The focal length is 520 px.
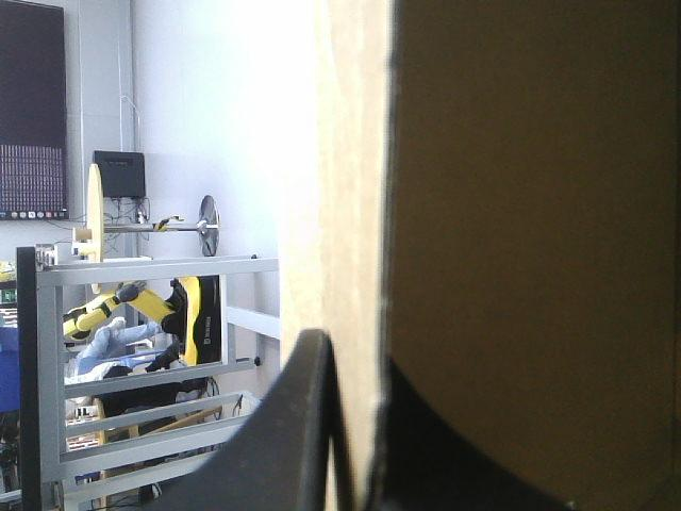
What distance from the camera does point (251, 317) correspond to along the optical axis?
2163 mm

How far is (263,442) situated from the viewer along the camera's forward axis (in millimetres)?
74

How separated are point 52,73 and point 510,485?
15.591 ft

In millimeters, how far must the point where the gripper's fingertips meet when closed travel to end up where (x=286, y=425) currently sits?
43

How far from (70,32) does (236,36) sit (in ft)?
7.549

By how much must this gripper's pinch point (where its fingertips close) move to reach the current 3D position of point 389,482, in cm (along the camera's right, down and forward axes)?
(0.5, -0.1, -5.7)

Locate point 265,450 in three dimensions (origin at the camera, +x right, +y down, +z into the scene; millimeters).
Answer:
(-10, 30, 72)

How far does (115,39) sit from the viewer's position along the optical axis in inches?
166.68

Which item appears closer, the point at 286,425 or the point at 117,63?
the point at 286,425

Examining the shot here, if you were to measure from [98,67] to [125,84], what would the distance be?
0.228 meters

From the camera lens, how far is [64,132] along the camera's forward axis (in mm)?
4097

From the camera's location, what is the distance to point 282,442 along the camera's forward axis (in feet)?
0.242

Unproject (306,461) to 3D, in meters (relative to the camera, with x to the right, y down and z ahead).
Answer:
(-0.004, 0.030, 0.069)

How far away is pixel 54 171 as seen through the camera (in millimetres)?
4048

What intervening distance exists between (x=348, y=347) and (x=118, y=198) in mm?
3969

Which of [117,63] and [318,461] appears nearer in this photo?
[318,461]

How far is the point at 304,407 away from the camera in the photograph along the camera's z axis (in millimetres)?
83

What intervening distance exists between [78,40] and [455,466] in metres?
4.762

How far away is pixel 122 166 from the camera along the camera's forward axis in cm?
377.9

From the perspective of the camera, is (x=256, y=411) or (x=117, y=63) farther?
(x=117, y=63)

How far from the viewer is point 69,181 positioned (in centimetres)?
400.2

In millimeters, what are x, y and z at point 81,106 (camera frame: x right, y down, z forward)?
(-1957, -941, 4080)

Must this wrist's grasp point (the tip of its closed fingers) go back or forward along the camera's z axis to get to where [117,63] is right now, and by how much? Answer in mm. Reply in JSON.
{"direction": "forward", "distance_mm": 4099}

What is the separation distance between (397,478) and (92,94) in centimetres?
460.2
